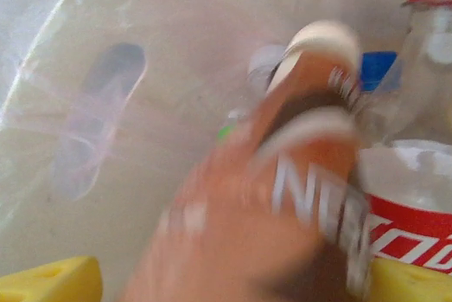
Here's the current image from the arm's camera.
Where the blurred orange-brown bottle at pixel <256, 227> is the reference, is the red-capped cola bottle at pixel <446, 114> right or left of it in the photo?
A. right
B. left
A
Along the camera's depth axis, is the blurred orange-brown bottle at pixel <256, 227> farther or closer than the red-capped cola bottle at pixel <446, 114>?
A. farther
B. closer
B
Compared to the red-capped cola bottle at pixel <446, 114>, which way vertically is the blurred orange-brown bottle at pixel <256, 227> in the image, down or up?
A. down
B. up
A
